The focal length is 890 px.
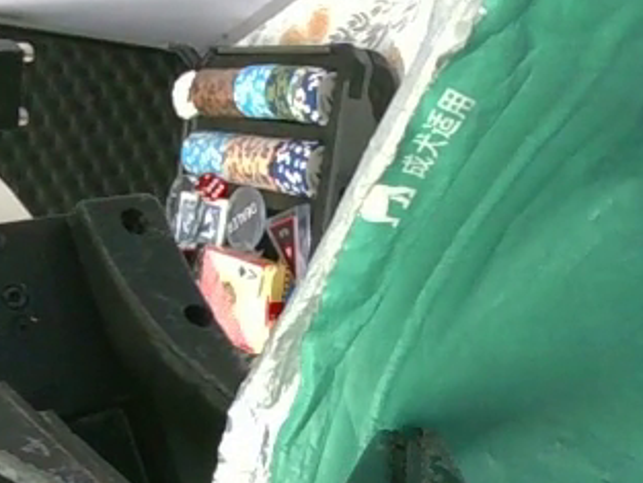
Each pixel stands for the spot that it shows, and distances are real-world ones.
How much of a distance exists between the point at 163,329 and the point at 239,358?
1.9 cm

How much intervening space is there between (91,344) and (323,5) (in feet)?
1.870

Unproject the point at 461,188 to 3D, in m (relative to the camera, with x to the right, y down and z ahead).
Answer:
(0.018, -0.007, 0.111)

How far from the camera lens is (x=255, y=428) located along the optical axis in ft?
0.482

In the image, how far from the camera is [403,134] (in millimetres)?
107

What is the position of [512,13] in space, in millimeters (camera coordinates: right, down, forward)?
(21, -25, 98)

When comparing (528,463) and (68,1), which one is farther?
(68,1)

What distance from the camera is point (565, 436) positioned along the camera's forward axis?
14.1cm

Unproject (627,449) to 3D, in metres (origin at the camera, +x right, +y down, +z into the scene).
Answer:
(0.052, 0.035, 0.143)

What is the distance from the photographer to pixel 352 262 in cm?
12.1

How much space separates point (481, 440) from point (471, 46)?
0.218 feet

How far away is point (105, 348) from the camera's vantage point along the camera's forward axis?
0.221 meters

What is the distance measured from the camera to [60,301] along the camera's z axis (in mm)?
221

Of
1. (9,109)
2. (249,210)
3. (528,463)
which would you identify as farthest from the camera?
(249,210)

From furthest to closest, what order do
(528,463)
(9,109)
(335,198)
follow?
(335,198), (9,109), (528,463)

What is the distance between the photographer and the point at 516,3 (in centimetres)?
9.8

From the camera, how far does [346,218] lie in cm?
12.2

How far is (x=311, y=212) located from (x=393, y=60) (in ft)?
0.426

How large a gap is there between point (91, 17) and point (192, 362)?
2.307 feet

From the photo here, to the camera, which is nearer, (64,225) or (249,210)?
(64,225)

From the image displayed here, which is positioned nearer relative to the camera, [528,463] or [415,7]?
[528,463]

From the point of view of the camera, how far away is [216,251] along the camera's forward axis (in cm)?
70.5
